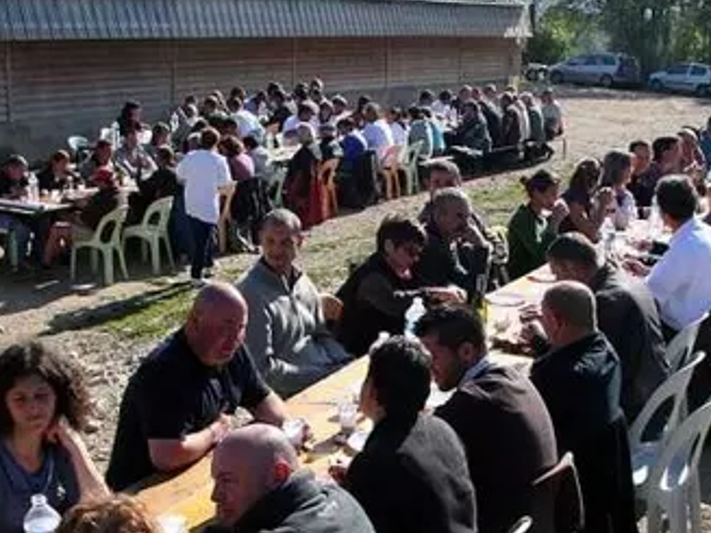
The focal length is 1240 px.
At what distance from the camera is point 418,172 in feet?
63.7

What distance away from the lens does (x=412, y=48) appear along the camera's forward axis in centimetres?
3051

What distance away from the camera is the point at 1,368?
13.9 ft

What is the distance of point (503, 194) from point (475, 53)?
15.3 meters

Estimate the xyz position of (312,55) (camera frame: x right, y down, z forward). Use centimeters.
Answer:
(-90, -442, 2666)

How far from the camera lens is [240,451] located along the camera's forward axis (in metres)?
3.42

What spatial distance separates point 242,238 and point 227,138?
1251 millimetres

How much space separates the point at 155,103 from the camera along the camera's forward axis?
72.9 ft

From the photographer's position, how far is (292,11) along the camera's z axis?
24511mm

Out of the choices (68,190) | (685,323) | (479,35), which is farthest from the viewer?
(479,35)

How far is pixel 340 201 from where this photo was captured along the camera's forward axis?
1766 cm

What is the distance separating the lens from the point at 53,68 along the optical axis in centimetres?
2006

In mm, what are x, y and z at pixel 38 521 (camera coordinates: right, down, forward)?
(-996, 799, 3905)

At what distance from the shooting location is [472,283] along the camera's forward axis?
8.30 m

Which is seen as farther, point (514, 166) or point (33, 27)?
point (514, 166)

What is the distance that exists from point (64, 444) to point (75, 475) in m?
0.11

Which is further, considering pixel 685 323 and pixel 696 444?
pixel 685 323

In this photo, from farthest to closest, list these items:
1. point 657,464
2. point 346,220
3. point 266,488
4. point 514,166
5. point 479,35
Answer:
1. point 479,35
2. point 514,166
3. point 346,220
4. point 657,464
5. point 266,488

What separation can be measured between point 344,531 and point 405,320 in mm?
3947

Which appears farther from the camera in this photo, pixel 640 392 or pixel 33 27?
pixel 33 27

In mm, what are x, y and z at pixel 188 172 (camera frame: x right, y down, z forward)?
(-1668, -927, 12624)

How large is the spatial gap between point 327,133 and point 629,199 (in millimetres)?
8260

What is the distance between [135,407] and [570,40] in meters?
59.6
